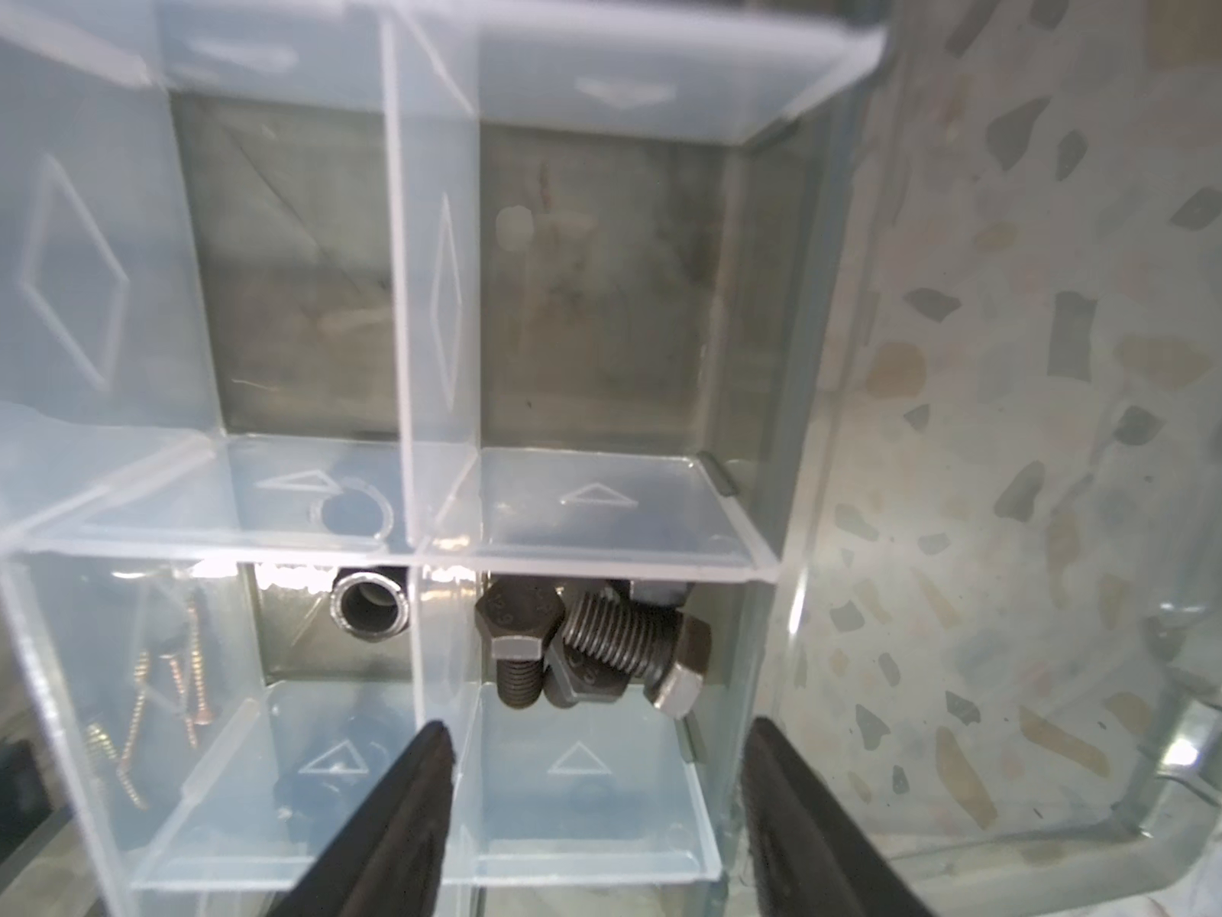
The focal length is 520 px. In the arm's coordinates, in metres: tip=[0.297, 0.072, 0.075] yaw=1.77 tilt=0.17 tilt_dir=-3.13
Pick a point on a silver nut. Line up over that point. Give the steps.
Silver nut: at (366, 610)
Spot straight below the gripper: (590, 641)
Offset right in the picture ≈ -0.062 m
Offset up in the picture ≈ -0.003 m
Picture right, in the arm's axes = (cos(yaw), sin(yaw)) = (cos(1.77), sin(1.77)) = (-0.198, 0.980)
Picture up, in the arm's axes = (-sin(yaw), cos(yaw)) = (-0.980, -0.198)
Move = offset right * picture right + offset up * picture up = -0.062 * (-0.198, 0.980) + (-0.003) * (-0.980, -0.198) = (0.015, -0.060) m
New position = tip + move = (0.297, 0.072) + (0.015, -0.060) = (0.312, 0.012) m
Distance to move = sqrt(0.015^2 + (-0.060)^2) = 0.062 m
Already lined up (within 0.02 m)? 0.062 >= 0.02, so no
